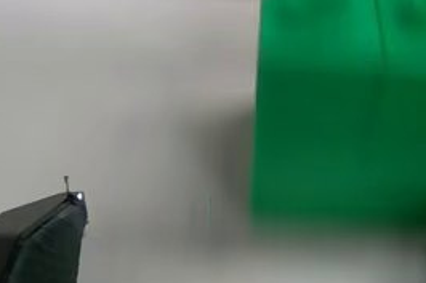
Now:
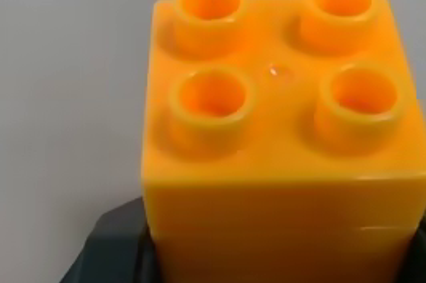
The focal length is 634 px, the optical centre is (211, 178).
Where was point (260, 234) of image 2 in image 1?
moved
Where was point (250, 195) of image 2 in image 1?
moved
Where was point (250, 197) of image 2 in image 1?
moved
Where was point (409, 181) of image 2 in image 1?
moved
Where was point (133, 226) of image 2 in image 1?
on the gripper
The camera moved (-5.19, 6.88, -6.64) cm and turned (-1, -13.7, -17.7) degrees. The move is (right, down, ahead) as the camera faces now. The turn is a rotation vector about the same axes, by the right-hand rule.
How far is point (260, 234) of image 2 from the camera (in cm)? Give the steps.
In image 1: it moved, so can't triangulate
Depth ≈ 7.5 cm
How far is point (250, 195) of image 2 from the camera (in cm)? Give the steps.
In image 1: it moved, so can't triangulate
Depth ≈ 7.0 cm
